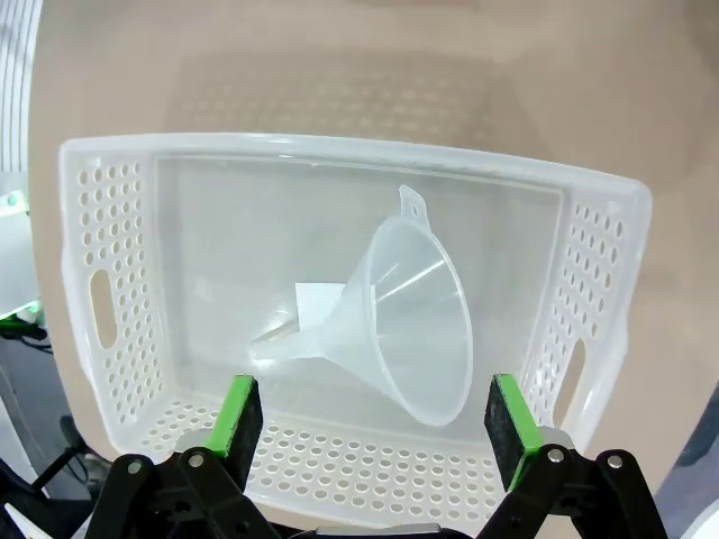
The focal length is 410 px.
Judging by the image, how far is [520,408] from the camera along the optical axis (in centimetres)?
11.3

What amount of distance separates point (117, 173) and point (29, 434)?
2.907 m

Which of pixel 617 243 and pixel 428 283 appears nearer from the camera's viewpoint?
pixel 617 243

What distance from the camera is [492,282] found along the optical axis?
9.20 inches

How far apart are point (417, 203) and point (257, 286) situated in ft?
0.379

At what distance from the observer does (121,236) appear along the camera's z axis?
9.03 inches

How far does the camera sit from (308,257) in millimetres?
248

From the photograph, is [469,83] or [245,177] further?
[245,177]

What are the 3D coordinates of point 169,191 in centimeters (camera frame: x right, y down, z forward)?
(-13.0, -5.7, 25.0)

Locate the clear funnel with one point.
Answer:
[416, 325]

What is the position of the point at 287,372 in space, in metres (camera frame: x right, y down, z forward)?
(-0.052, 0.067, 0.278)

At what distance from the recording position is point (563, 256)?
216 millimetres

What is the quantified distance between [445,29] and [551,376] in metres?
0.205

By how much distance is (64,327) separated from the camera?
31.0 cm

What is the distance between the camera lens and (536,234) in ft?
0.721

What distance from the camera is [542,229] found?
0.717ft

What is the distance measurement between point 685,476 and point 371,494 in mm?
1915
